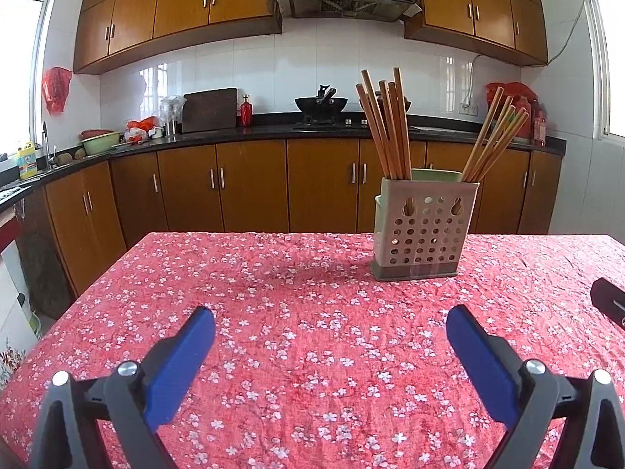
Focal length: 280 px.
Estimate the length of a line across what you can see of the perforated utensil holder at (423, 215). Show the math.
Physical size ≈ 15.5 cm
Opposite edges: (422, 278), (429, 169)
Size in pixels = √((429 - 422)² + (278 - 169)²) = 109 px
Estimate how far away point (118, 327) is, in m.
0.257
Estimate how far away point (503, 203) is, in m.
1.603
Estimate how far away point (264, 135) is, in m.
1.356
